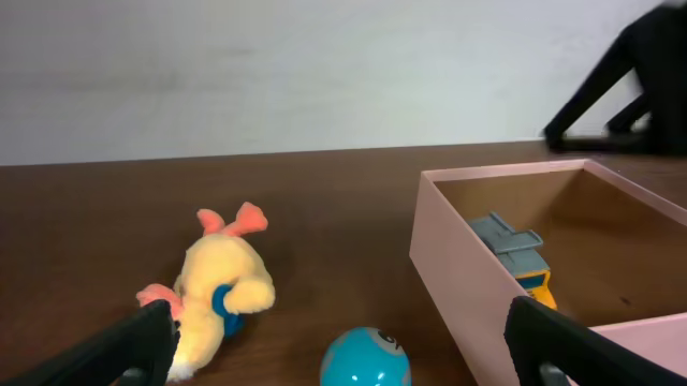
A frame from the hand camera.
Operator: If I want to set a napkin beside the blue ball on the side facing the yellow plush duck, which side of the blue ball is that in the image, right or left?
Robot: Left
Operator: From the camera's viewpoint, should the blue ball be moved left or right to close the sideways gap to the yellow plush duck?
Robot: Left
